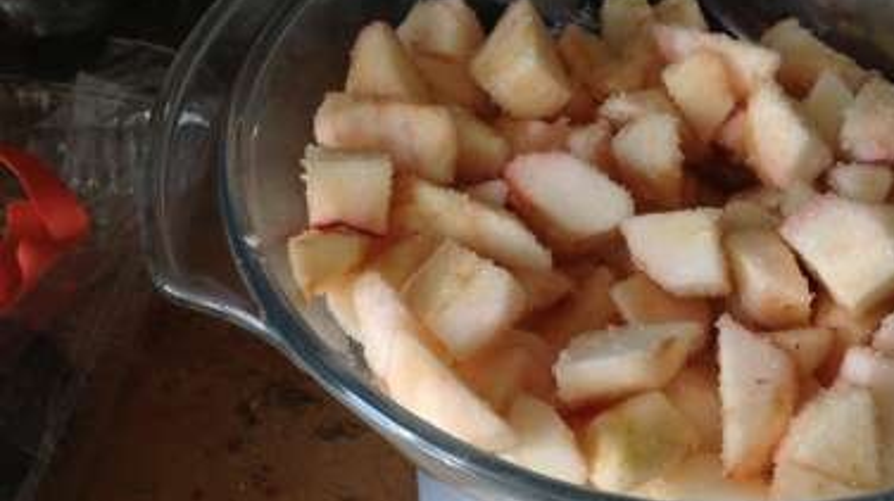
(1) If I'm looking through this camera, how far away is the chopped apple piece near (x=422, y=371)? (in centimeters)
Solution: about 53 cm
